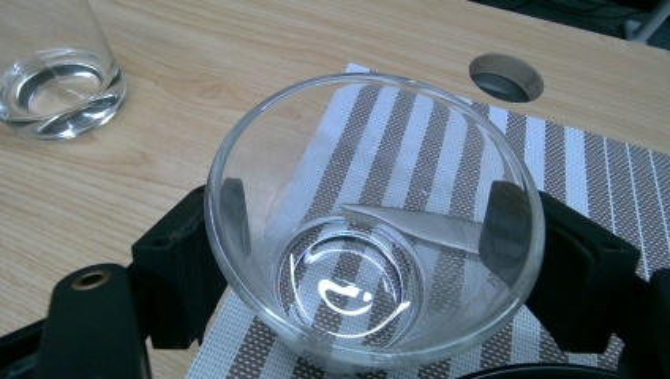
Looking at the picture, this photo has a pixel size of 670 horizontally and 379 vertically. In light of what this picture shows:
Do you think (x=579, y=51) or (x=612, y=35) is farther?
(x=612, y=35)

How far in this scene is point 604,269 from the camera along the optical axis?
0.208ft

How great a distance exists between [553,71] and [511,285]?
231 mm

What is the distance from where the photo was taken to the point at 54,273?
145 millimetres

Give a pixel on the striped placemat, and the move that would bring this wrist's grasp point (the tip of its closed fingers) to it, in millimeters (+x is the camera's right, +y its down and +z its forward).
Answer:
[601,166], offset (142, -19, 80)

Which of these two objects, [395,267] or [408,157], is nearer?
[408,157]

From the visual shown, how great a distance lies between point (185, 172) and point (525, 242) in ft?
0.52

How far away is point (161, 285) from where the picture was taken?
0.06 meters

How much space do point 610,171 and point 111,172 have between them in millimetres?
270

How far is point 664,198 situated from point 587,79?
0.10 metres

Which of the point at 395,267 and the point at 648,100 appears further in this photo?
the point at 648,100

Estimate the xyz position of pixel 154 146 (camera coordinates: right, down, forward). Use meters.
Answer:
(-0.097, -0.023, 0.185)

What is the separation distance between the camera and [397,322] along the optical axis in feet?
0.41

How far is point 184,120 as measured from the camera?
0.20 meters

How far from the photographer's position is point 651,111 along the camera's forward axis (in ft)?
0.72

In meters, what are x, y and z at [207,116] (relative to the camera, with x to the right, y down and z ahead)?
(-0.073, -0.042, 0.198)

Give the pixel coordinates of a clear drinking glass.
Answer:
(372,229)

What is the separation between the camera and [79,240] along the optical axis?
154 mm

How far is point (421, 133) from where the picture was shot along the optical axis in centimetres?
9.4
